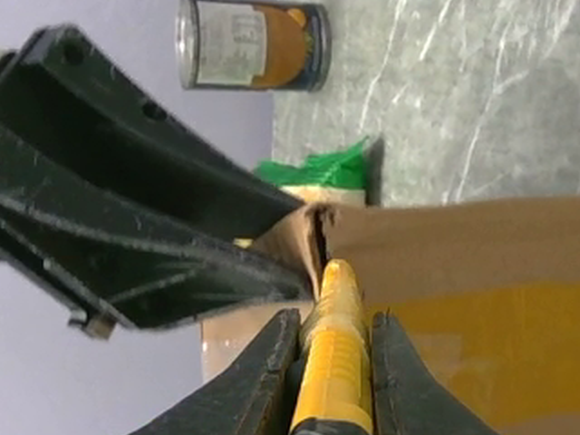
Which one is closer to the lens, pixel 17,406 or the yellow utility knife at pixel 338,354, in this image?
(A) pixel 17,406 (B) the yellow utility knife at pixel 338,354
B
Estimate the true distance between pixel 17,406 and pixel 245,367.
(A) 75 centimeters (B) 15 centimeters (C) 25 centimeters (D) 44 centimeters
A
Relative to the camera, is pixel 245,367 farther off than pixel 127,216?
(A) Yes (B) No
B
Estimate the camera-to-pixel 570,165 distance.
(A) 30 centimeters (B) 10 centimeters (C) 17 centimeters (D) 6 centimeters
A
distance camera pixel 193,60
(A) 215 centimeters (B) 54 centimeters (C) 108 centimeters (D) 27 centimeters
B
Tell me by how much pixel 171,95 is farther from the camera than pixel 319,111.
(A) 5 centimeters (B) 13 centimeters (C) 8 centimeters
B
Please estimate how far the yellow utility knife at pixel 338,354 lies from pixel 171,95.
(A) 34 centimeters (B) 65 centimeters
B
